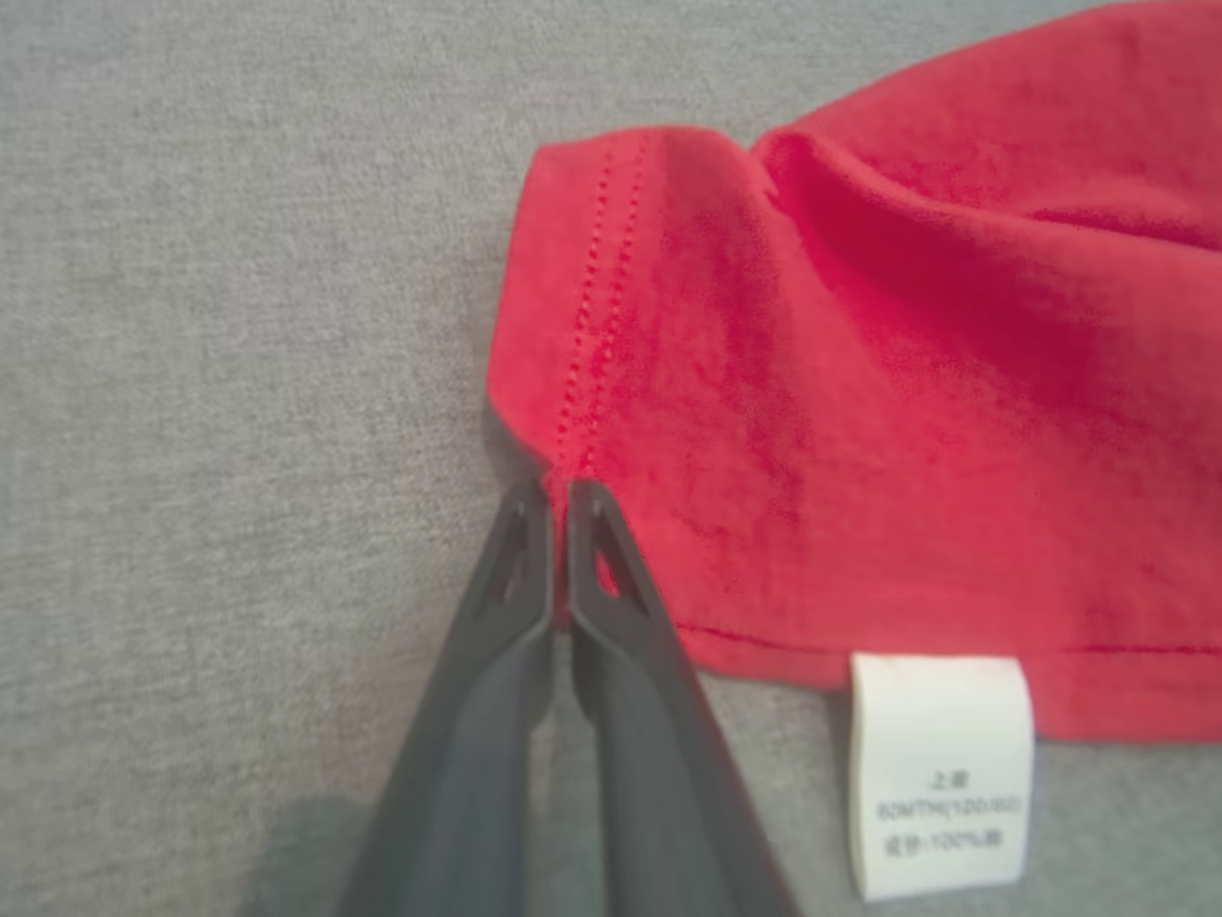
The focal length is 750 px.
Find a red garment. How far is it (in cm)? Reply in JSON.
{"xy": [1035, 371], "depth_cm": 11.3}
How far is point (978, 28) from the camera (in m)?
0.222
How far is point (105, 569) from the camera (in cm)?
9.4
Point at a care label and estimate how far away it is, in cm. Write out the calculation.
Position in the image: (941, 732)
Edges: (940, 891), (942, 656)
Size in the image = √((942 − 940)² + (891 − 656)²) = 235 px
True size ≈ 3.2 cm
Depth = focal length × true size ÷ size in the image = 750 × 3.2 ÷ 235 = 10.2 cm
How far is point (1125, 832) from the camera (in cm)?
11.3
